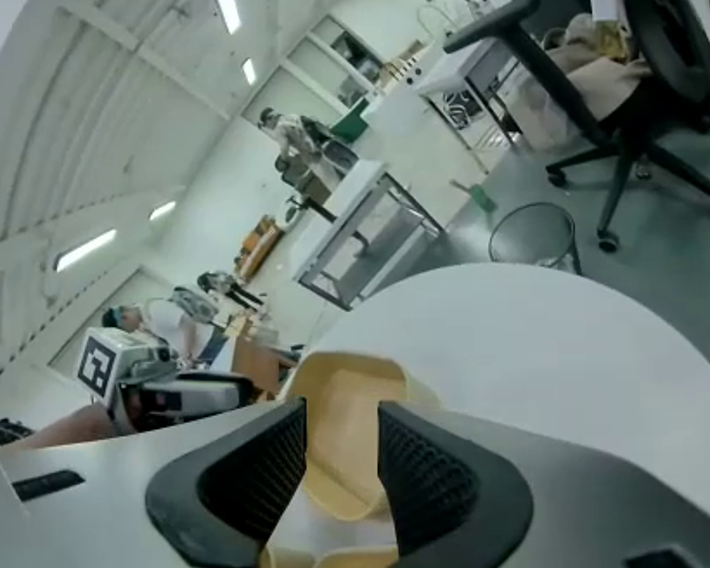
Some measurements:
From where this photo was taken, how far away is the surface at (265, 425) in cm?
Around 8 centimetres

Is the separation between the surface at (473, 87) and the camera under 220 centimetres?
Yes

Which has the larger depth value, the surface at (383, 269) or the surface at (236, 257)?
The surface at (236, 257)

